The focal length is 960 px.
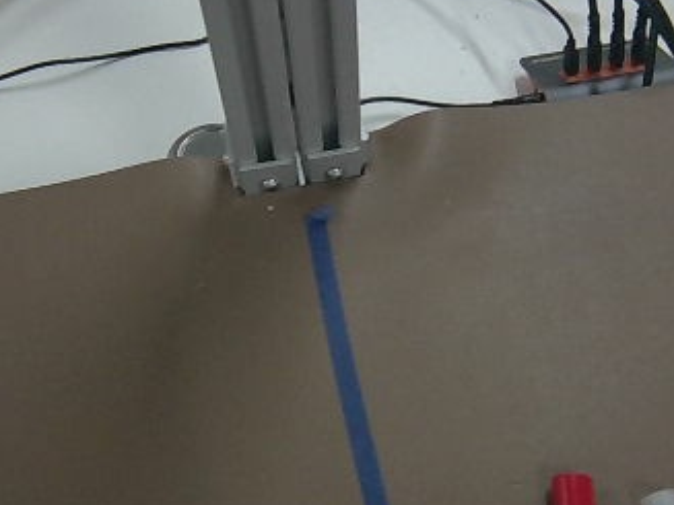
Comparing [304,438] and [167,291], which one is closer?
[304,438]

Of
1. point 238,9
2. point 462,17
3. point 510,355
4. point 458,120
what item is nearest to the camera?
point 238,9

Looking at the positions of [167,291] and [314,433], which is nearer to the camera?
[314,433]

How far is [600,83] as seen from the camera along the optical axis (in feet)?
1.99

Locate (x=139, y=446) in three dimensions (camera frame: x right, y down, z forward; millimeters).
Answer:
(-87, 85, 419)

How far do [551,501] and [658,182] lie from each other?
17.8 centimetres

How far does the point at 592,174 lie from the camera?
48.5cm

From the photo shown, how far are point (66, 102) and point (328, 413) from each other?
346 millimetres

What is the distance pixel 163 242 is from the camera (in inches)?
18.62

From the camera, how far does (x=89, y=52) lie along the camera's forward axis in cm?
68.4

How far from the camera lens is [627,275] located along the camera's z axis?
45.4 cm

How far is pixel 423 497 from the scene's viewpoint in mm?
402

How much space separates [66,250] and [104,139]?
188mm

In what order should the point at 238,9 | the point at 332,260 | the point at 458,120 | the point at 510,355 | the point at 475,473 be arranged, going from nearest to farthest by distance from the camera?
the point at 238,9, the point at 475,473, the point at 510,355, the point at 332,260, the point at 458,120

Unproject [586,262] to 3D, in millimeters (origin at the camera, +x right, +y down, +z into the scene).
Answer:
(120, 5, 458)

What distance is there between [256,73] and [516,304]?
0.16m

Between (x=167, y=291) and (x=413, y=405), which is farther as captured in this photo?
(x=167, y=291)

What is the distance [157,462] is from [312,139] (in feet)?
0.54

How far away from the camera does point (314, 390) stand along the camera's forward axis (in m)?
0.43

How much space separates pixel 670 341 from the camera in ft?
1.43

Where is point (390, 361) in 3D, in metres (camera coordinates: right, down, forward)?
(0.025, 0.050, 0.435)

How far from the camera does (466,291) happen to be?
45.3 centimetres

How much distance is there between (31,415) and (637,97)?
0.34 metres
